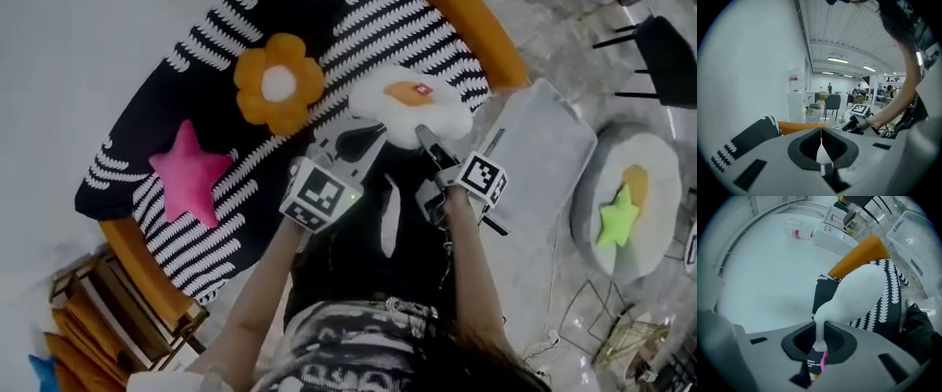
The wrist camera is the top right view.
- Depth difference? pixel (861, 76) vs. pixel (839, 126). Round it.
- Roughly 377 cm farther from the camera.
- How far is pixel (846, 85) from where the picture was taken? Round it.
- I'd estimate 502 cm.
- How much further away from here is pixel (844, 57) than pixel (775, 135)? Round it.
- by 239 cm
